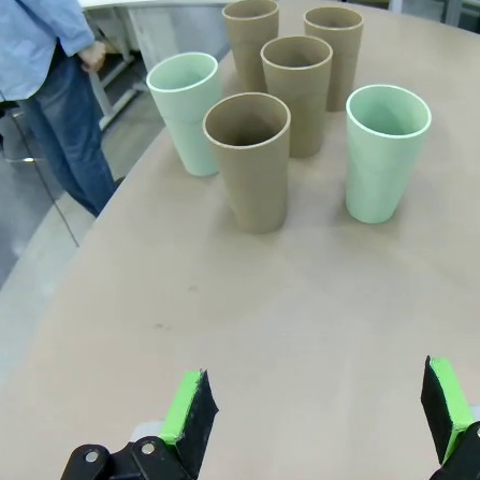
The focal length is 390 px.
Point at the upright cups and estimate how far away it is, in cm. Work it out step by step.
Position in the image: (247, 159)
Opposite edges: (217, 161), (287, 164)
Size in pixels = √((287 − 217)² + (164 − 161)²) = 70 px
Actual size ≈ 8.0 cm
Distance = focal length × actual size ÷ size in pixels = 390 × 8.0 ÷ 70 = 44.6 cm
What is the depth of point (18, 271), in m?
1.444
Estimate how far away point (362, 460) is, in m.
0.371
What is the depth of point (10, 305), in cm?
135.6
